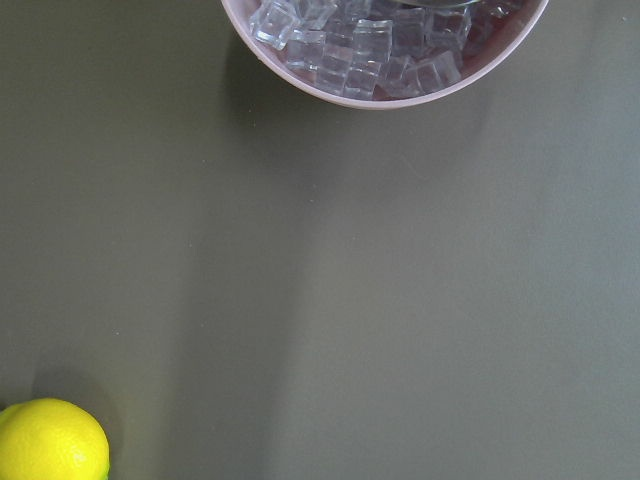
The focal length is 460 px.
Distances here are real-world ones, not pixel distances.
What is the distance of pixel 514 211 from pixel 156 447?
1.134 feet

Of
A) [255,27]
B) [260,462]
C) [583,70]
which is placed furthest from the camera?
[260,462]

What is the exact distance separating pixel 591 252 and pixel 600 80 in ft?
0.42

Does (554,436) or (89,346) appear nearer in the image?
(554,436)

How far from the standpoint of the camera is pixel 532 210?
1.157 feet

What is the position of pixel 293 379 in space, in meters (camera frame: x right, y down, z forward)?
(-0.022, 0.114, 0.372)

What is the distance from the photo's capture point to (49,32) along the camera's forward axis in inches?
14.65

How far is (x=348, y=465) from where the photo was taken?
0.37m

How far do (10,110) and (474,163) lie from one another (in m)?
0.38

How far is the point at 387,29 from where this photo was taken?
0.983ft

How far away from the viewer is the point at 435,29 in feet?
0.96

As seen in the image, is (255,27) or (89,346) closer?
(255,27)

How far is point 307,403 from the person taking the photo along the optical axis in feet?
1.22

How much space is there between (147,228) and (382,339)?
8.22 inches

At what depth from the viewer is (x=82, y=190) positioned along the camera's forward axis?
37.7cm

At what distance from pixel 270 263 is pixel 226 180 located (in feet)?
0.24

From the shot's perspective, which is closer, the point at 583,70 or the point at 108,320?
the point at 583,70

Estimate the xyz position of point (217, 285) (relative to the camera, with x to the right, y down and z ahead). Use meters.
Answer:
(-0.084, 0.038, 0.373)

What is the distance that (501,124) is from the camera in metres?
0.35

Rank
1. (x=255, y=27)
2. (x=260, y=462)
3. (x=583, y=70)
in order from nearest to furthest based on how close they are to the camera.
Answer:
(x=255, y=27), (x=583, y=70), (x=260, y=462)

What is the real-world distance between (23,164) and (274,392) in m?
0.28

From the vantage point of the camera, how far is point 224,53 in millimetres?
364

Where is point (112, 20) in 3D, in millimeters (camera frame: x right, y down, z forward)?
(-167, -174, 368)
